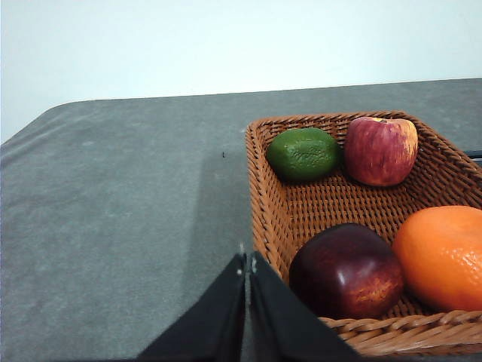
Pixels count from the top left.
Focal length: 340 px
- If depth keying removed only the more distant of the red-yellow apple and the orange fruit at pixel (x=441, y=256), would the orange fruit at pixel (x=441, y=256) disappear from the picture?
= no
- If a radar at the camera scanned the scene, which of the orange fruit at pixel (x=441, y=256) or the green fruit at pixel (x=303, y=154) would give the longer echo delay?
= the green fruit
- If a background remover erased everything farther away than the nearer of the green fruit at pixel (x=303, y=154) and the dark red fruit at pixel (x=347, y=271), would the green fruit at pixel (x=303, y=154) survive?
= no
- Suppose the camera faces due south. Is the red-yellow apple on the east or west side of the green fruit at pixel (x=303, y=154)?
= west
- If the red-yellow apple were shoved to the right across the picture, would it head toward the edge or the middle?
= the edge
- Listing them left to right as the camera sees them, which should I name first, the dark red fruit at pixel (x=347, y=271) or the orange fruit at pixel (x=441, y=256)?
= the dark red fruit
